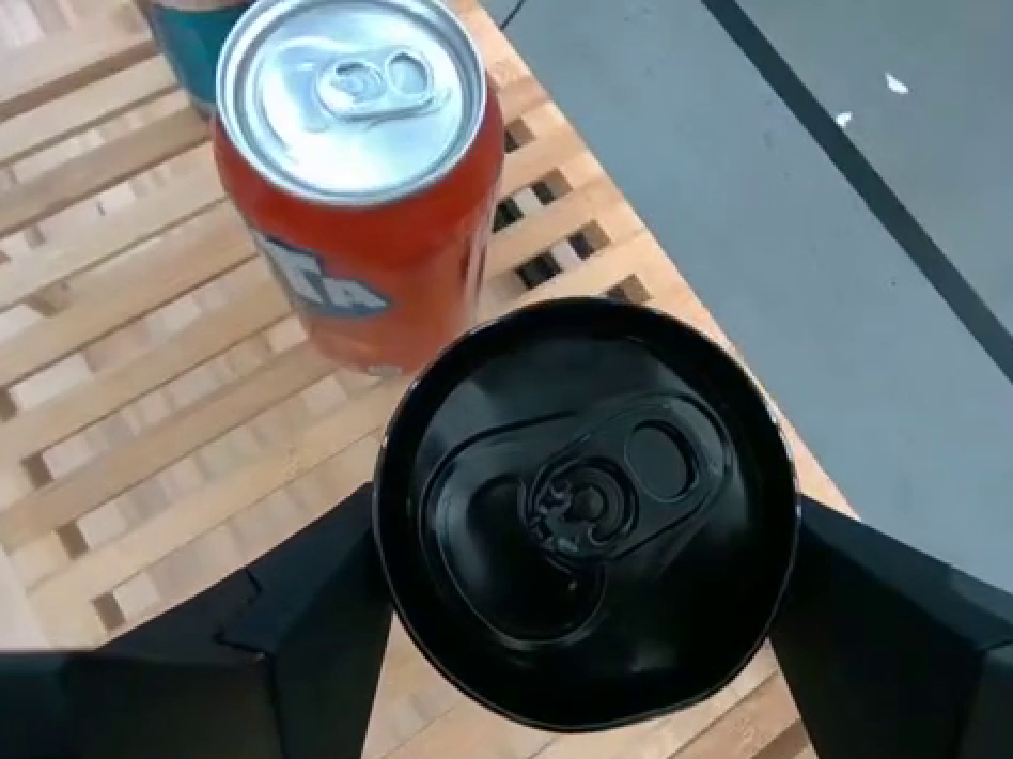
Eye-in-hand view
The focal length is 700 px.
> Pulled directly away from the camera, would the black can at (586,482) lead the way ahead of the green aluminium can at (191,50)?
no
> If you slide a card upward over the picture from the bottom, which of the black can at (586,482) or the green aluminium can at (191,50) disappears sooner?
the black can
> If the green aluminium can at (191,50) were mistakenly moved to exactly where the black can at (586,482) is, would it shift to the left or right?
right
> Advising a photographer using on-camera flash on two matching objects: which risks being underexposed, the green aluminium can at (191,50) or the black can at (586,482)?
the green aluminium can
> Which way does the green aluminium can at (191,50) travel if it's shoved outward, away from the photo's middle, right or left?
left
